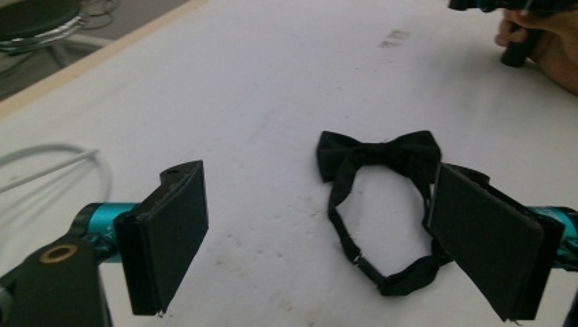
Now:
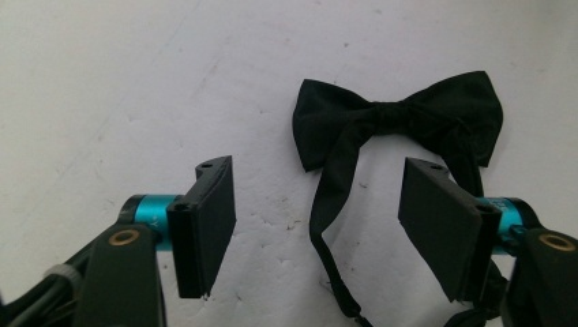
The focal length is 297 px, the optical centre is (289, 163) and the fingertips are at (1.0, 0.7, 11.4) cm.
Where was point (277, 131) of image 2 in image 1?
[304, 160]
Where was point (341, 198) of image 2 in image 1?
[347, 193]
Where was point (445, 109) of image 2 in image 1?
[407, 148]
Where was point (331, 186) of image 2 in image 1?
[338, 186]
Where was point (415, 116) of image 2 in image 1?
[389, 151]
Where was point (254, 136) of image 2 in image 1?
[289, 163]
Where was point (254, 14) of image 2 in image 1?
[289, 98]
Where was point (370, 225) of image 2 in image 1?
[365, 214]
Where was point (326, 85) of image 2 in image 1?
[336, 134]
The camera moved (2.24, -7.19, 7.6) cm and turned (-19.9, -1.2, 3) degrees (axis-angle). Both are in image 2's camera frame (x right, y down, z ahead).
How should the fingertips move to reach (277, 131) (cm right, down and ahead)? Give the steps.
In image 1: (304, 160)
Lens distortion: small
Without the rotation = (304, 160) rotated by (19.9, 1.2, -3) degrees = (308, 51)
Disparity in y = 51 - 131 = -80 px
Pixels from centre = 51 - 163 = -112 px
Depth = (focal length * move down - pixels from centre * move ahead) / disparity = (297 * (-7.19) - (-112) * 7.6) / (-80) = (-2135.43 - (-851.2)) / (-80) = -1284.23 / (-80) = 16.1 cm
Right of the camera = (x - centre x) * depth / focal length = (277 - 289) * 16.1 / 297 = -0.7 cm
Down from the camera = (y - centre y) * depth / focal length = (131 - 163) * 16.1 / 297 = -1.7 cm
Offset = (right, down, depth) - fingertips = (-0.7, -1.7, 16.1) - (1.0, 0.7, 11.4) = (-1.7, -2.4, 4.7) cm
Is that point where the fingertips would close? no
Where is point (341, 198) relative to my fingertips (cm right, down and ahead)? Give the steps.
In image 1: (347, 193)
Lens distortion: small
Without the rotation = (347, 193) rotated by (19.9, 1.2, -3) degrees = (354, 85)
Disparity in y = 85 - 198 = -113 px
Pixels from centre = 85 - 163 = -78 px
Depth = (focal length * move down - pixels from centre * move ahead) / disparity = (297 * (-7.19) - (-78) * 7.6) / (-113) = (-2135.43 - (-592.8)) / (-113) = -1542.63 / (-113) = 13.7 cm
Right of the camera = (x - centre x) * depth / focal length = (341 - 289) * 13.7 / 297 = 2.4 cm
Down from the camera = (y - centre y) * depth / focal length = (198 - 163) * 13.7 / 297 = 1.6 cm
Offset = (right, down, depth) - fingertips = (2.4, 1.6, 13.7) - (1.0, 0.7, 11.4) = (1.4, 0.9, 2.3) cm
Is that point where the fingertips would close? no
